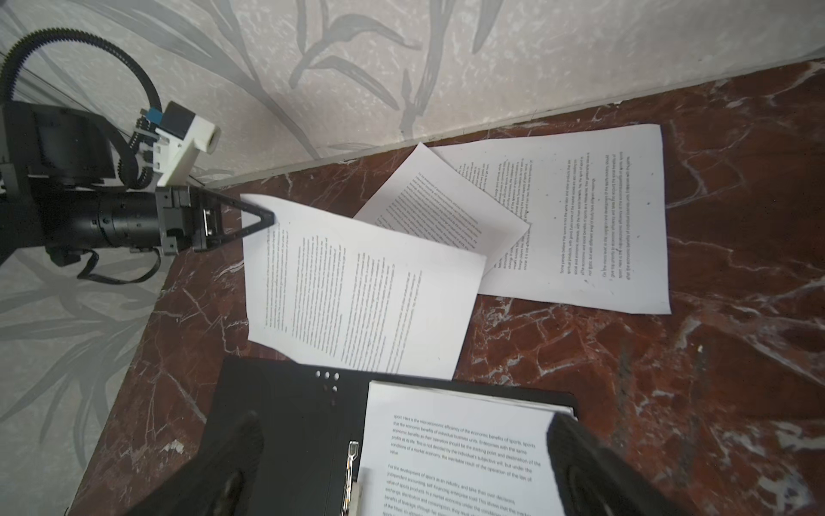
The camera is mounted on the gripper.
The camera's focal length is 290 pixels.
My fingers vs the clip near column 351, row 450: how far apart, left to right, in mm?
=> left 54 millimetres
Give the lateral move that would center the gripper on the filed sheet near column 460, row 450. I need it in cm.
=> right 6.1 centimetres
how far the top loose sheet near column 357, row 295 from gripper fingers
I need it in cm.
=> 25.5 centimetres
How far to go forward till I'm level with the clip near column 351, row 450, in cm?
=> 14.2 centimetres
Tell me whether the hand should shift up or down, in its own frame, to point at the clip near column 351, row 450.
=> down
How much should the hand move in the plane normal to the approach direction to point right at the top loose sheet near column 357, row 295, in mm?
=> left 49 millimetres, then down 101 millimetres
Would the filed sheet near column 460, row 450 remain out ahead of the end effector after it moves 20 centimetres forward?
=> no
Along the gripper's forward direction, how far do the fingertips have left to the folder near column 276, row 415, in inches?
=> 7.9 inches
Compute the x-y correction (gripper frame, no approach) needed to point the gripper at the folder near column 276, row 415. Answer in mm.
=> left 165 millimetres, then down 263 millimetres
